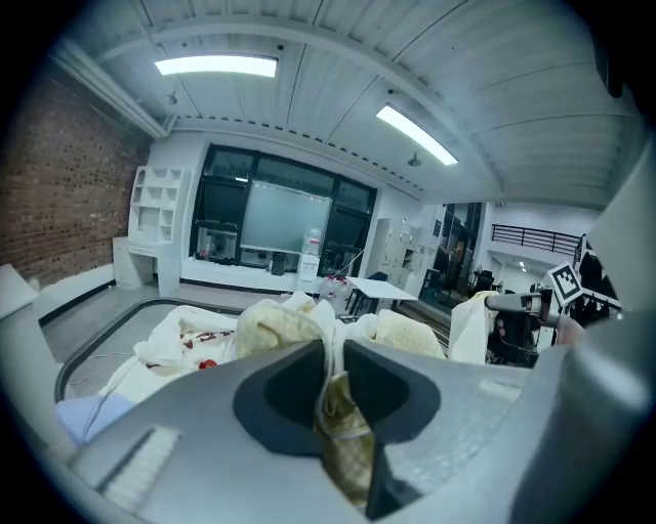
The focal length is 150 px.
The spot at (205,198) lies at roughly 2250 millimetres from the camera.
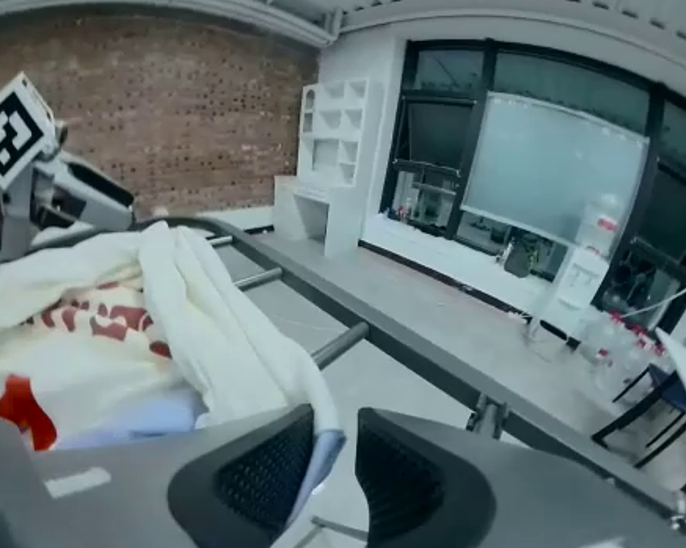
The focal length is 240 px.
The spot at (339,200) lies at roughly 2365 millimetres from the camera.
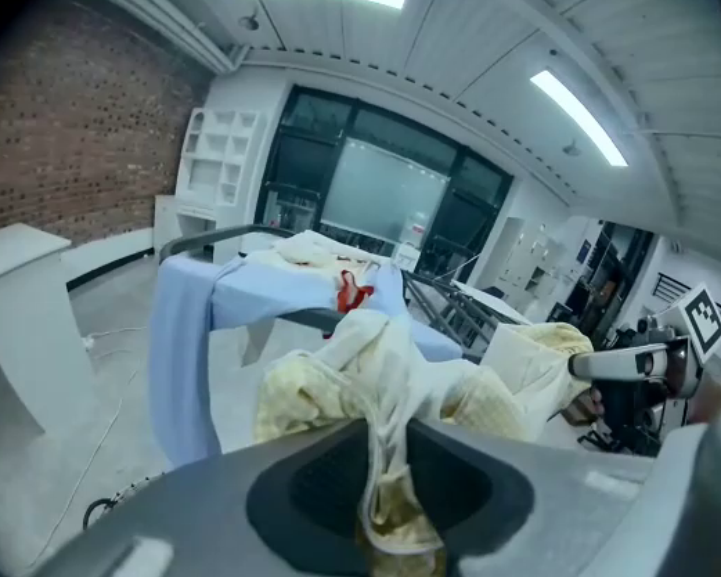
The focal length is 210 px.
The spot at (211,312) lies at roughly 195 millimetres from the camera.
